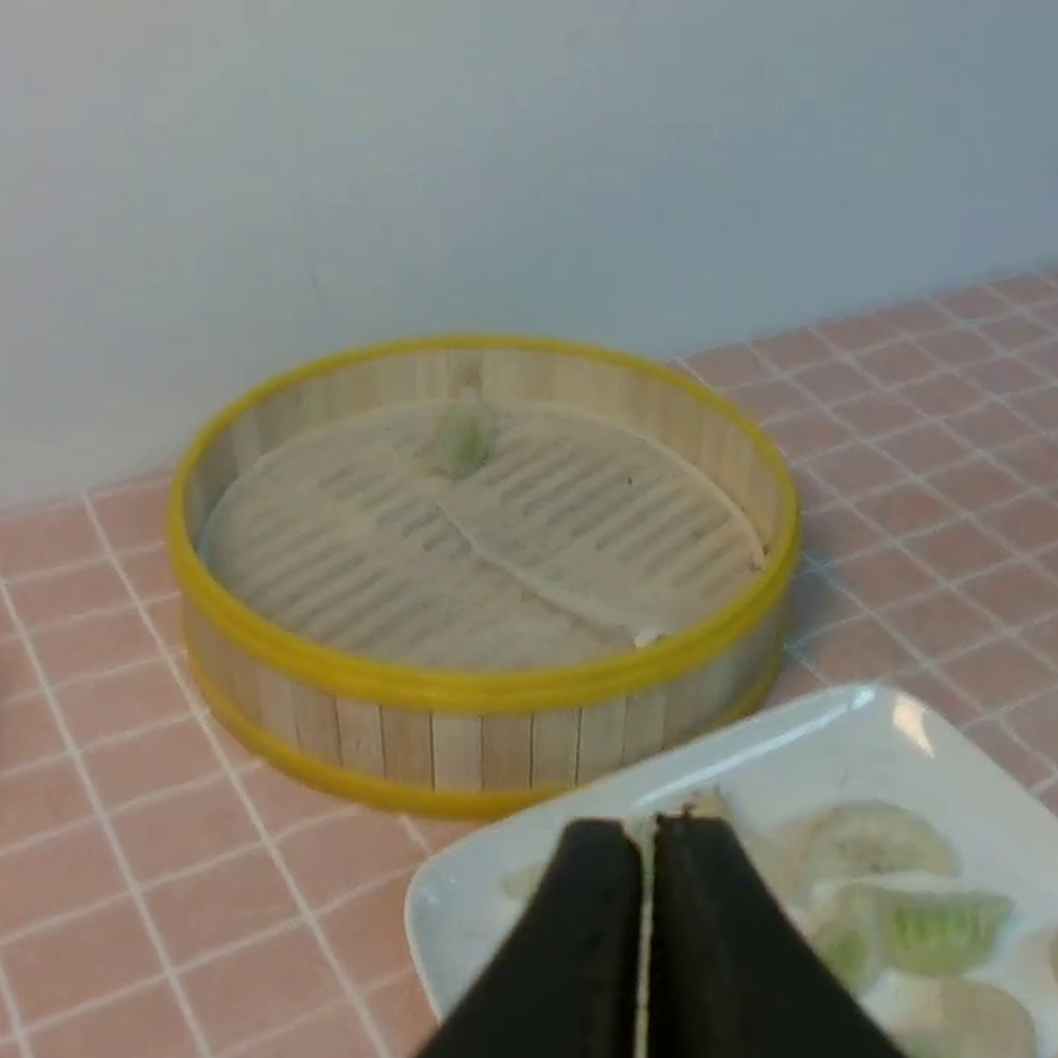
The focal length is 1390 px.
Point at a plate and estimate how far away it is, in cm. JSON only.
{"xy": [851, 743], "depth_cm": 55.5}
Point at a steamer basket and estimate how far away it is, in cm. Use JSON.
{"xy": [666, 522], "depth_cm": 63.2}
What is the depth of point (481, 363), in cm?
68.7
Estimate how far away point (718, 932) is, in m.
0.09
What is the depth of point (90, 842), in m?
0.50
